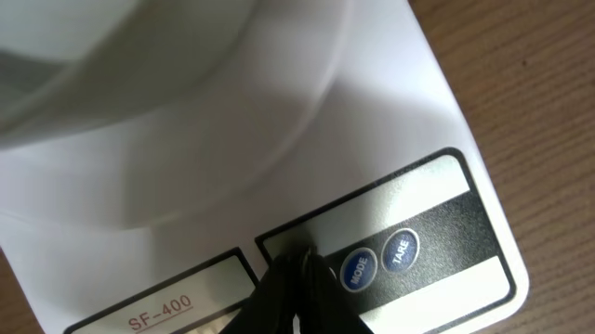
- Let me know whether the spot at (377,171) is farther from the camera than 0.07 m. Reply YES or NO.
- YES
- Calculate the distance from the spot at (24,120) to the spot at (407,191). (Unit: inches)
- approximately 4.5 in
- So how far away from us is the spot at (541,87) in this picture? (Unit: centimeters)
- approximately 10.8 cm
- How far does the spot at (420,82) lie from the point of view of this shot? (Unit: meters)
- approximately 0.089 m
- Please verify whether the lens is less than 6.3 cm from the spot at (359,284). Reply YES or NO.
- NO
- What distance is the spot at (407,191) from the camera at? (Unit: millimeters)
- approximately 92 mm
